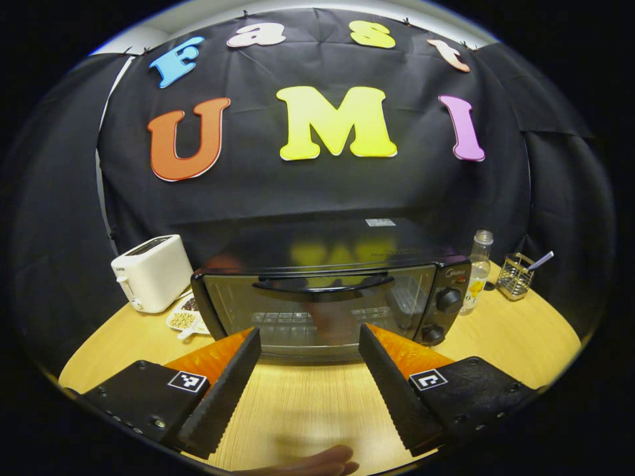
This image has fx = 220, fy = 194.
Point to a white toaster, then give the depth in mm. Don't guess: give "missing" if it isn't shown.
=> (151, 272), 347 mm
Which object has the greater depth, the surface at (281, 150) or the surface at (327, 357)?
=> the surface at (281, 150)
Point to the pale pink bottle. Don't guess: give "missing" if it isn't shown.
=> missing
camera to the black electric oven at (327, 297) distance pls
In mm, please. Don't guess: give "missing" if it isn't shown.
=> about 180 mm
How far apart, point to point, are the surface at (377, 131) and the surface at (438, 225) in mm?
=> about 375 mm
